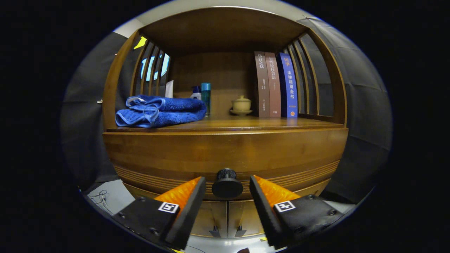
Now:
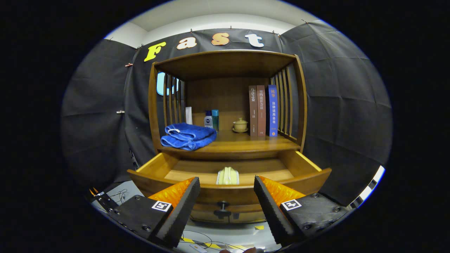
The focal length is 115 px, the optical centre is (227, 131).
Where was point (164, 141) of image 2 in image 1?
[119, 118]
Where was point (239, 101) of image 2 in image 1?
[239, 77]
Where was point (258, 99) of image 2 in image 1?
[268, 67]
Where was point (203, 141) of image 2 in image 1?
[179, 114]
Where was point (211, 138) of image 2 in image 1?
[196, 114]
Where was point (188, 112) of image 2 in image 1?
[168, 88]
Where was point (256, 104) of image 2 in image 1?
[266, 72]
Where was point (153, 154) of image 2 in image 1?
hidden
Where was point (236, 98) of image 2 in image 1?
[234, 74]
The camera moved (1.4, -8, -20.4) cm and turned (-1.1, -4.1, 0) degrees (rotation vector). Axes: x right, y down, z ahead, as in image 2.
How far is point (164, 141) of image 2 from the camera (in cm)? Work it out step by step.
In image 1: (119, 118)
Lens distortion: too large to triangulate
Estimated depth ≈ 39.1 cm
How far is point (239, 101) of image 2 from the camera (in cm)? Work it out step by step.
In image 1: (239, 77)
Lens distortion: too large to triangulate
Estimated depth ≈ 65.4 cm
